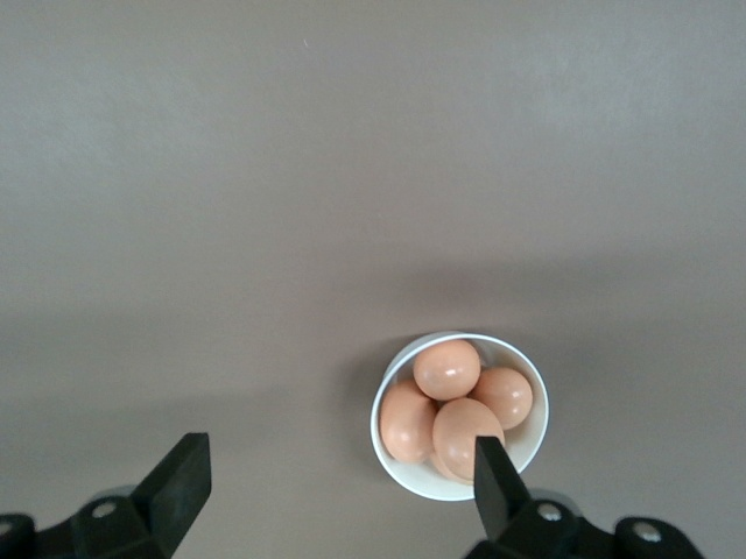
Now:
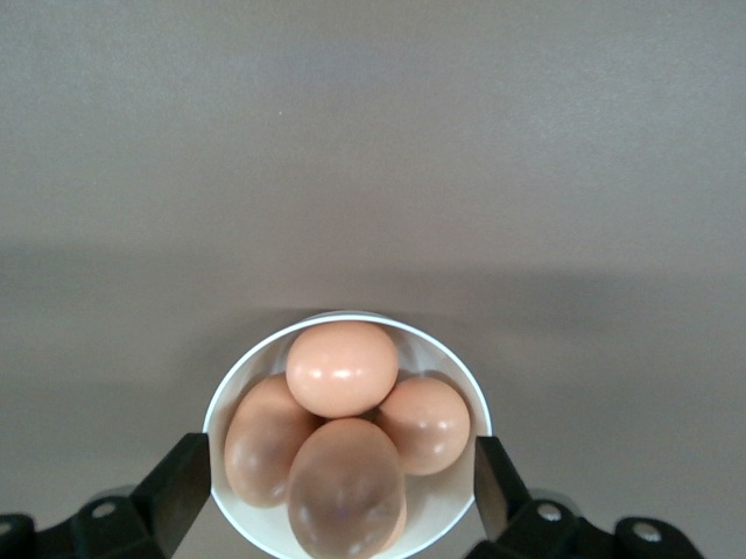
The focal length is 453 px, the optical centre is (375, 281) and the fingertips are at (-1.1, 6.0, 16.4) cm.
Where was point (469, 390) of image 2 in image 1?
[528, 371]
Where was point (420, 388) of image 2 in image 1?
[496, 374]
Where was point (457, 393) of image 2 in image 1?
[521, 374]
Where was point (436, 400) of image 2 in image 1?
[509, 380]
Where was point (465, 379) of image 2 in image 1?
[525, 364]
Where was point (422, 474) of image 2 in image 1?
[508, 428]
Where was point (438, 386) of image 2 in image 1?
[508, 371]
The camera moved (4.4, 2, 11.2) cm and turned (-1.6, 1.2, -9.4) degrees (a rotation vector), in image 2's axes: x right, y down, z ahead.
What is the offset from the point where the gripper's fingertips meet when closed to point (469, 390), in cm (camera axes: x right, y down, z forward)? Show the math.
Same point in image 1: (528, 371)
Lens distortion: small
Corrected for the turn = (528, 371) rotated by (1.6, -1.2, 9.4) degrees = (501, 380)
Parallax in x = 501 − 469 = 32 px
Pixels from centre = 501 − 375 = 126 px
Depth = (focal length × move right − pixels from centre × move ahead) ÷ parallax = (453 × 4.4 − 126 × 11.2) ÷ 32 = (1993.2 − 1411.2) ÷ 32 = 582 ÷ 32 = 18.2 cm
Right of the camera = (x − centre x) × depth ÷ focal length = (469 − 375) × 18.2 ÷ 453 = 3.8 cm
Down from the camera = (y − centre y) × depth ÷ focal length = (390 − 281) × 18.2 ÷ 453 = 4.4 cm
Offset = (right, down, depth) − fingertips = (3.8, 4.4, 18.2) − (-1.1, 6.0, 16.4) = (4.9, -1.6, 1.8) cm
Between the fingers? no
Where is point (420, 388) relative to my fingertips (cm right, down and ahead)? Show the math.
Same point in image 1: (496, 374)
Lens distortion: small
Corrected for the turn = (496, 374) rotated by (1.6, -1.2, 9.4) degrees = (470, 378)
Parallax in x = 470 − 420 = 50 px
Pixels from centre = 470 − 375 = 95 px
Depth = (focal length × move right − pixels from centre × move ahead) ÷ parallax = (453 × 4.4 − 95 × 11.2) ÷ 50 = (1993.2 − 1064) ÷ 50 = 929.2 ÷ 50 = 18.6 cm
Right of the camera = (x − centre x) × depth ÷ focal length = (420 − 375) × 18.6 ÷ 453 = 1.8 cm
Down from the camera = (y − centre y) × depth ÷ focal length = (388 − 281) × 18.6 ÷ 453 = 4.4 cm
Offset = (right, down, depth) − fingertips = (1.8, 4.4, 18.6) − (-1.1, 6.0, 16.4) = (2.9, -1.6, 2.2) cm
Between the fingers? no
